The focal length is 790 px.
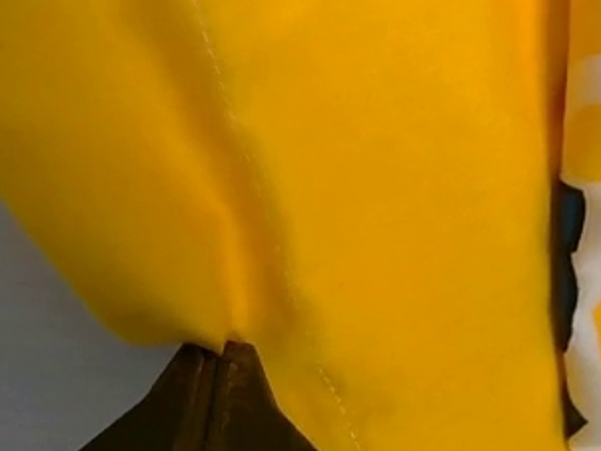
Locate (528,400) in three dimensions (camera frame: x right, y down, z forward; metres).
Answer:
(0.050, 0.039, 0.174)

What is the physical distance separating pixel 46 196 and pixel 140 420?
0.042 meters

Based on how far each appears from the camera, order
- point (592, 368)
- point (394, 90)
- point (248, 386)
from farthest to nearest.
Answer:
point (592, 368) > point (394, 90) > point (248, 386)

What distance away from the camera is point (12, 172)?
11.9 centimetres

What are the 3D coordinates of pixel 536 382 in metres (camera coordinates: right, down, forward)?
(0.051, 0.034, 0.173)

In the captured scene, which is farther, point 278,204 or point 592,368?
point 592,368

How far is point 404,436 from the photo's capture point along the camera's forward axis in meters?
0.161

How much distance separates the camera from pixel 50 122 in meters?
0.117

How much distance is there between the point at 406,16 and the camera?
0.132m

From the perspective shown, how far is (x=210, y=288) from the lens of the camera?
0.443ft

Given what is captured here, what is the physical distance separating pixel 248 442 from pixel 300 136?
57 mm

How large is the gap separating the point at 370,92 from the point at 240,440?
0.217 feet

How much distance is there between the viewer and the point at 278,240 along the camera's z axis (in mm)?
136

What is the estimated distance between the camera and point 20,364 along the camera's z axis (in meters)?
0.134

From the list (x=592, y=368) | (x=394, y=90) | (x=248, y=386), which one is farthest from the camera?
(x=592, y=368)

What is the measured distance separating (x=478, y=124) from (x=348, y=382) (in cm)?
5.3

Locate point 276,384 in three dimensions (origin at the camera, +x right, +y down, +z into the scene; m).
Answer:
(-0.005, 0.030, 0.147)

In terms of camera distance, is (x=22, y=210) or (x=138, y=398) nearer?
(x=22, y=210)

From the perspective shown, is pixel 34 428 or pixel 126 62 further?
pixel 34 428

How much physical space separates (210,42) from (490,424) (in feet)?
0.338

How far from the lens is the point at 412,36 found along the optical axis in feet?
0.438

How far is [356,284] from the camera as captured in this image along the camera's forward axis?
5.70 inches
